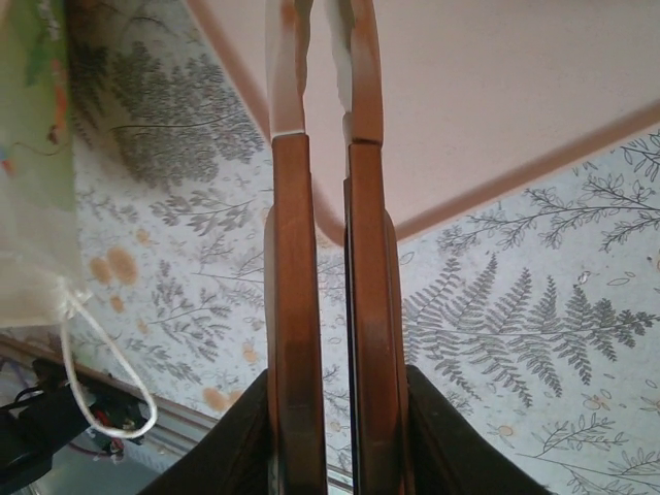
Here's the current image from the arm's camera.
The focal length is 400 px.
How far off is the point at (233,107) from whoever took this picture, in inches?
about 10.4 inches
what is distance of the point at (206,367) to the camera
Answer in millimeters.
about 384 millimeters
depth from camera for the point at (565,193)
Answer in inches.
about 7.7 inches
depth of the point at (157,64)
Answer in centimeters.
about 27.8 centimeters
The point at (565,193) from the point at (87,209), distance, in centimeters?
about 39.3 centimeters
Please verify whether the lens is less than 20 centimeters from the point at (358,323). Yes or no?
yes
